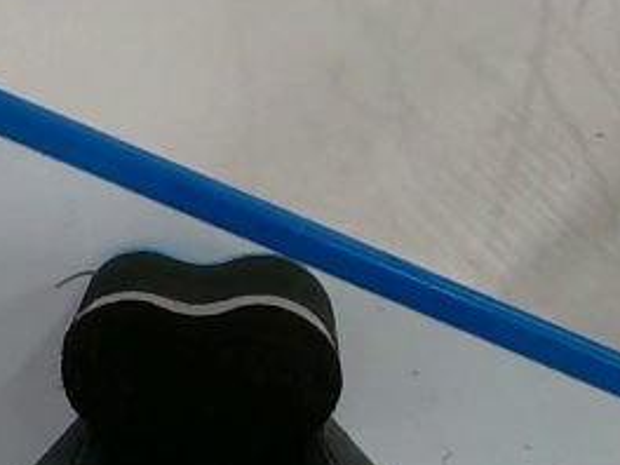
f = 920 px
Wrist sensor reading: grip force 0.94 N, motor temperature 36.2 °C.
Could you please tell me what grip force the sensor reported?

The reported grip force was 0.94 N.

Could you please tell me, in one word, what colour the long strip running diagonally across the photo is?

Blue

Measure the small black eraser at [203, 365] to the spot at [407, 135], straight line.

Estimated: 211 mm.

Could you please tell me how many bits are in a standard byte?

Eight bits

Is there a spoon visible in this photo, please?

No, there isn't.

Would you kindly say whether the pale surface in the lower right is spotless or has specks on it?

It has a few specks.

